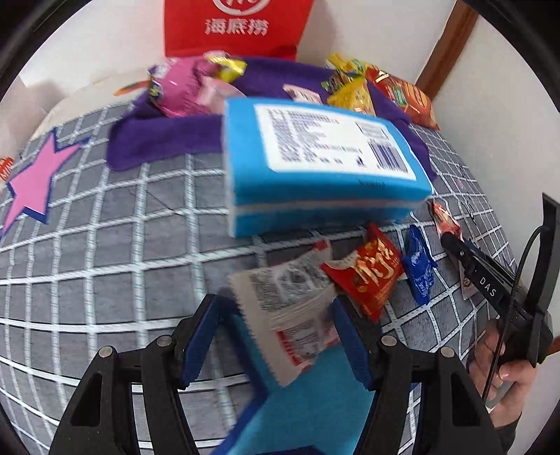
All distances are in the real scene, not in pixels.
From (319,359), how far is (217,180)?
0.485 ft

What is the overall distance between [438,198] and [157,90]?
1.125ft

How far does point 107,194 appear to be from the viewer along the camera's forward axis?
5.35 inches

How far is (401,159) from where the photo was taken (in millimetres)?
135

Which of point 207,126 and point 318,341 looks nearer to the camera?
point 318,341

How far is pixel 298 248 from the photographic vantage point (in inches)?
5.75

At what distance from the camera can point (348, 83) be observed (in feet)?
0.69

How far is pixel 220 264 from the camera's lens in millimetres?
132

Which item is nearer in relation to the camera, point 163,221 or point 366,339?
point 366,339

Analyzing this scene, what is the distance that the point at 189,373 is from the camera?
6.5cm

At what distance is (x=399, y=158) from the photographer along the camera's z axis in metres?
0.13

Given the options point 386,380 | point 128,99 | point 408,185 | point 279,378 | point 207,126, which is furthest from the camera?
point 128,99

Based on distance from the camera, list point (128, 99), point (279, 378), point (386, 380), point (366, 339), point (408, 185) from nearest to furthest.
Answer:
1. point (386, 380)
2. point (366, 339)
3. point (279, 378)
4. point (408, 185)
5. point (128, 99)

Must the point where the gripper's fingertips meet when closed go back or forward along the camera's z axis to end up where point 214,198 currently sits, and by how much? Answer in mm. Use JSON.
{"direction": "forward", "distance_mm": 22}

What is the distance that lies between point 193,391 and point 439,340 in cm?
19.1

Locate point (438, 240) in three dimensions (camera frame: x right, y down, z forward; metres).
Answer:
(0.178, -0.003, 0.187)

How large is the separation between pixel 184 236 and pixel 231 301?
5.4cm

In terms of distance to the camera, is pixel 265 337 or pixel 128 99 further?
pixel 128 99

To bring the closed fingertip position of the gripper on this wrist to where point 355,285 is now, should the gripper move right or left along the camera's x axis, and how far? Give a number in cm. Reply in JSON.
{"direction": "right", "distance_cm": 4.9}

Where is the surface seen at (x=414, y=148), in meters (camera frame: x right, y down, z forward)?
(0.166, -0.114, 0.202)

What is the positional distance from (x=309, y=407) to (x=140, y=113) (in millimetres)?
249

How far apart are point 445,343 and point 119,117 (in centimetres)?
42.3

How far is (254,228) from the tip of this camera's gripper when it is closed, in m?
0.05

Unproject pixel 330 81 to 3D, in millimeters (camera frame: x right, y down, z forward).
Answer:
(82, -244, 251)

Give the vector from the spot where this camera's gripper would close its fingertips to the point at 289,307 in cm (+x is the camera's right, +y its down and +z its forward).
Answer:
(0.7, 0.0, -1.9)

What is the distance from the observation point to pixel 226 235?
0.14 metres

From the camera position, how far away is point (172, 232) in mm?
135
